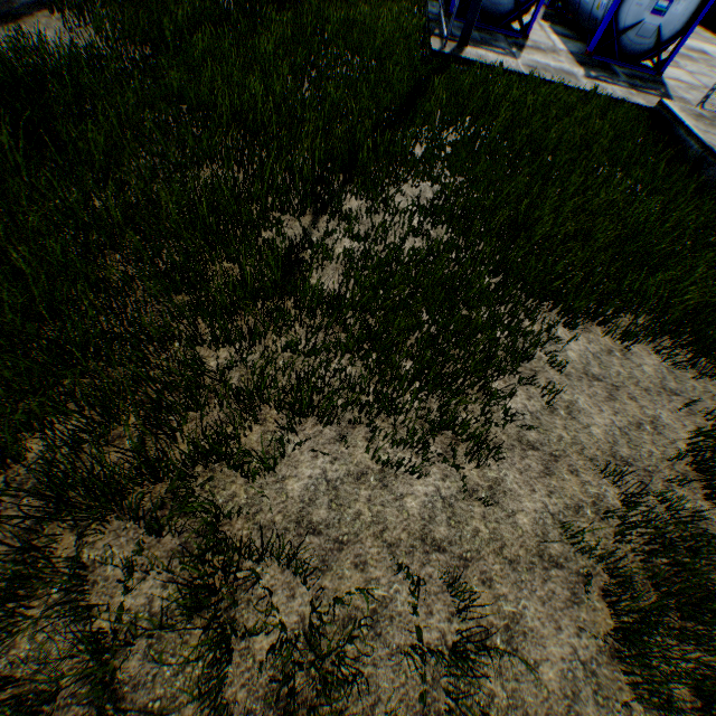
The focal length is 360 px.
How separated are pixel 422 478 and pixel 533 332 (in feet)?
7.75

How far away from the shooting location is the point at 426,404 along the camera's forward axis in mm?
3574

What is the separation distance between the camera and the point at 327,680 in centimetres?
208

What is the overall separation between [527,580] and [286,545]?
75.1 inches

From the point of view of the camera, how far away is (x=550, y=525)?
3105 mm

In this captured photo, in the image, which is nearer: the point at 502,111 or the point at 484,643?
the point at 484,643

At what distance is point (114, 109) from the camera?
5090mm

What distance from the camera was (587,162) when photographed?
677 centimetres

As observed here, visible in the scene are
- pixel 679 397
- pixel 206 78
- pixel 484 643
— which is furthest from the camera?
pixel 206 78

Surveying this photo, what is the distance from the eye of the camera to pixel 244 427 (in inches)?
115

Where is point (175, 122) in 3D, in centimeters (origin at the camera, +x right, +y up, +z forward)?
(-269, 346, 526)

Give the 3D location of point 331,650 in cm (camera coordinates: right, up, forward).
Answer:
(-16, -181, 222)

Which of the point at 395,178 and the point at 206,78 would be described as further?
the point at 206,78

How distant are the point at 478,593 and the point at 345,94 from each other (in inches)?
307

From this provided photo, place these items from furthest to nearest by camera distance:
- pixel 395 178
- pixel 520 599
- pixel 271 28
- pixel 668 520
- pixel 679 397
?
pixel 271 28, pixel 395 178, pixel 679 397, pixel 668 520, pixel 520 599

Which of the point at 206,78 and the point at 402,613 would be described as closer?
the point at 402,613

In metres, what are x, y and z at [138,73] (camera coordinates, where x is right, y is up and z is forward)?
(-3.55, 4.60, 5.79)

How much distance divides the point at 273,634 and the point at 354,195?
5221 mm

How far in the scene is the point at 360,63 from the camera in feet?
27.2

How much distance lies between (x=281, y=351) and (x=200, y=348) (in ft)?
2.53

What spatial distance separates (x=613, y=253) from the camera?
17.5ft

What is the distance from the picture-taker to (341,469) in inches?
120

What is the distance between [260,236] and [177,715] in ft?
13.3
